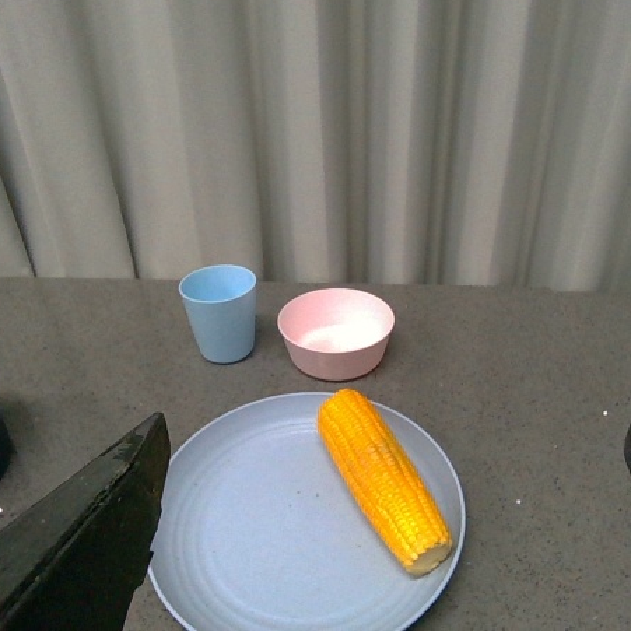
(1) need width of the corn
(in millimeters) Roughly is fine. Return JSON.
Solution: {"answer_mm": 47}
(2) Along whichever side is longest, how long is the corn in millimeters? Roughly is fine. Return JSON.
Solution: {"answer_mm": 151}
